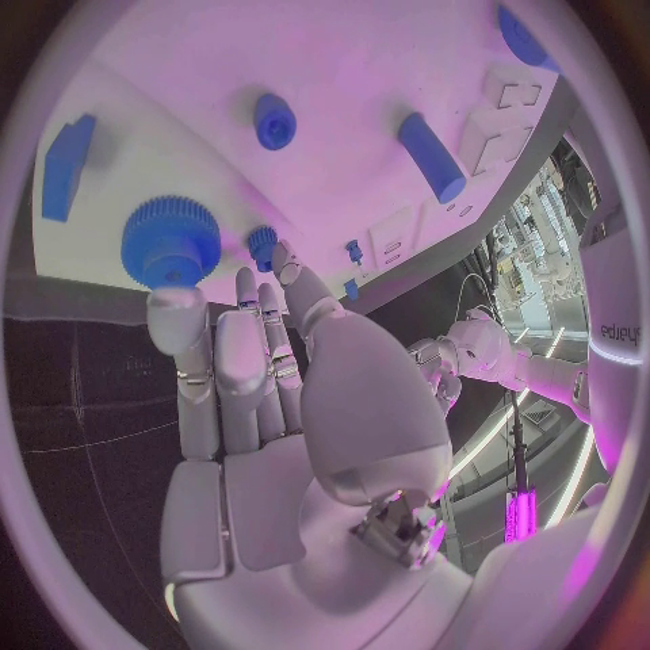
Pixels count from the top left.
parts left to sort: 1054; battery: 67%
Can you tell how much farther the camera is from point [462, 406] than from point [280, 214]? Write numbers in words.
Ninety centimetres.
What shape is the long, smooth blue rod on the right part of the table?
A cylinder
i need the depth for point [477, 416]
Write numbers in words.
One hundred one centimetres.
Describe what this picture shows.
A pale robotic hand reaches toward a light tabletop holding several blue parts, with another robotic arm and a bright work area in the background.
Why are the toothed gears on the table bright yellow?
The toothed gears are actually blue, not yellow.
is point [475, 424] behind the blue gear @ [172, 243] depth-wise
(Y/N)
Y.
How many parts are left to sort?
1054 parts
